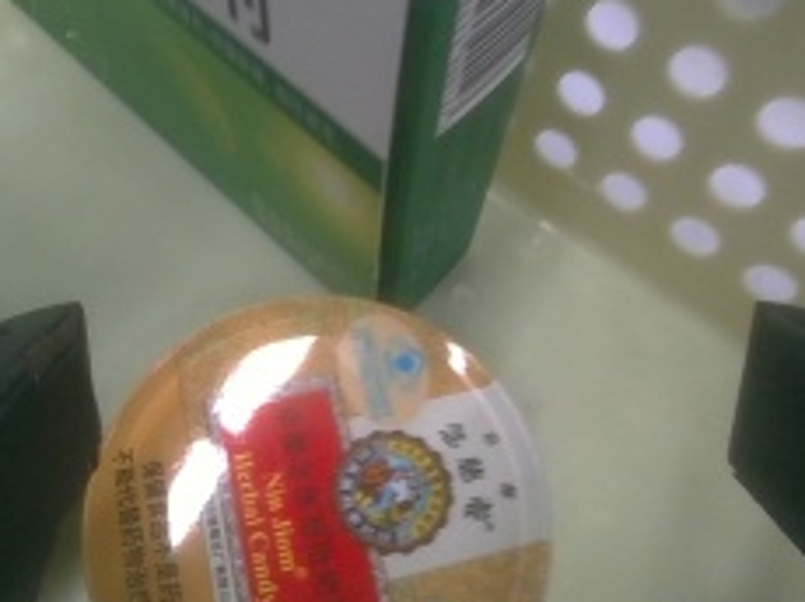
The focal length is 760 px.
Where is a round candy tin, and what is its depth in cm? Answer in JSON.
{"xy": [316, 533], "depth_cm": 11.1}
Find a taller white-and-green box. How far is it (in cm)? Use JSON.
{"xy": [295, 8], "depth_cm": 9.3}
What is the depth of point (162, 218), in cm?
16.3
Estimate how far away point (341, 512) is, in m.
0.112
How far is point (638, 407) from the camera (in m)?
0.144
